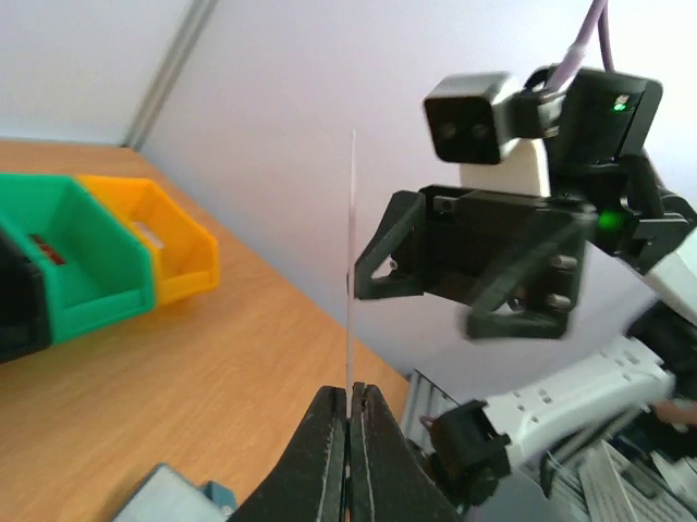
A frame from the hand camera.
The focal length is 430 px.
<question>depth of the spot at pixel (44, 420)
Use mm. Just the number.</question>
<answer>343</answer>
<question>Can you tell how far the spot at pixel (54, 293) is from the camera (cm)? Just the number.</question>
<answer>37</answer>
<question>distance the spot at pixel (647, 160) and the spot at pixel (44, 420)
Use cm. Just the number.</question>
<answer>49</answer>
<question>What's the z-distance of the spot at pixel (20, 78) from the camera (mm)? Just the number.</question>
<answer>596</answer>
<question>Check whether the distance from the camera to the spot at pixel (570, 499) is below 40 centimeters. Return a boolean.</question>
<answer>false</answer>
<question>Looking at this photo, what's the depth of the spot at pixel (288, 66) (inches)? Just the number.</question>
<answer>30</answer>
